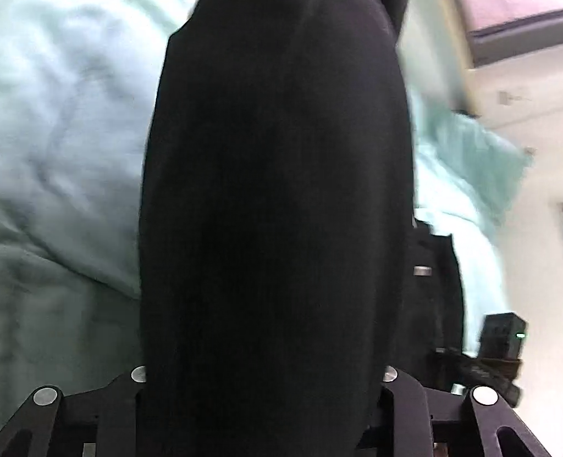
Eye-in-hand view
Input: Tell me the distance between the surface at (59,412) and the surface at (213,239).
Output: roughly 5.9 cm
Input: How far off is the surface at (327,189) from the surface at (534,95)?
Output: roughly 116.2 cm
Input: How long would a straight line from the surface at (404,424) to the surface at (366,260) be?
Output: roughly 3.8 cm
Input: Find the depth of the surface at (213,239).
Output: roughly 6.9 cm
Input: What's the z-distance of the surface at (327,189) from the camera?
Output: roughly 6.8 cm
